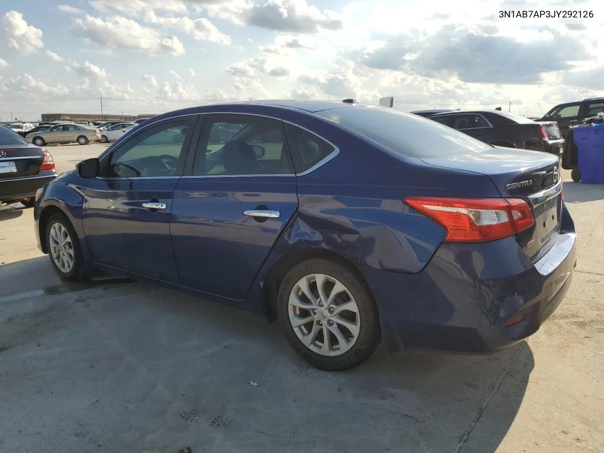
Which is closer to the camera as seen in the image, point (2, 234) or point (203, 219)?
point (203, 219)

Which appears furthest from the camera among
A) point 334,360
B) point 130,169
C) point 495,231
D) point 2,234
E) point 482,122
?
point 482,122

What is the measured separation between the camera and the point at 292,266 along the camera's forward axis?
305cm

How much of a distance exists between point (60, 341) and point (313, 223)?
2017 millimetres

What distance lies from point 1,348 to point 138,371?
1081mm

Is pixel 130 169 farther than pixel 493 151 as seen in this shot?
Yes

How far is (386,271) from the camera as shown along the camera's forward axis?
2.62 m

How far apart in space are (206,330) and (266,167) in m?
1.31

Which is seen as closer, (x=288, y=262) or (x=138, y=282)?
(x=288, y=262)

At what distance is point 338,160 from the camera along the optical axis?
2.87 metres

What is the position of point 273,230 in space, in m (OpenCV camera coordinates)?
(-0.17, 0.02, 3.03)

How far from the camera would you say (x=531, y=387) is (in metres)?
2.83

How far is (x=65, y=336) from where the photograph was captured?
11.8 ft

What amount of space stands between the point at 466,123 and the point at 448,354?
909 cm

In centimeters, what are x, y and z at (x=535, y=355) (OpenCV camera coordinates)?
(145, 80, 319)

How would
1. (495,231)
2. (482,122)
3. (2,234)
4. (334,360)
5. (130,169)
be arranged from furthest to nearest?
(482,122)
(2,234)
(130,169)
(334,360)
(495,231)

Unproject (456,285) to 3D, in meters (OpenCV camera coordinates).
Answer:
(0.74, 0.28, 2.46)

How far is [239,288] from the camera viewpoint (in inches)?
130

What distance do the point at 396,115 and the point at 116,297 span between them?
8.97ft

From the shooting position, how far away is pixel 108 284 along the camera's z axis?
4680 millimetres

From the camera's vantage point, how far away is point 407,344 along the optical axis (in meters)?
2.67

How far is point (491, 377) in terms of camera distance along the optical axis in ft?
9.71

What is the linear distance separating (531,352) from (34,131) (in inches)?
1427
